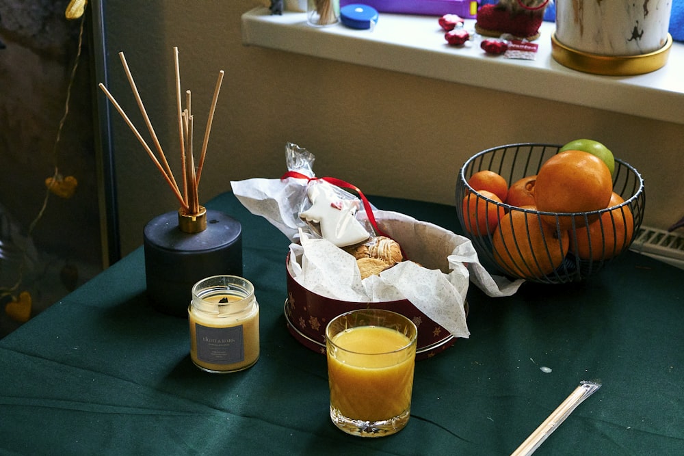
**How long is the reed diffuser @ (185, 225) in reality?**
~1.0 feet

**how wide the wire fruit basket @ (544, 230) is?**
~0.7 feet

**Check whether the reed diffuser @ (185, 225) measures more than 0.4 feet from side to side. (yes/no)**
No

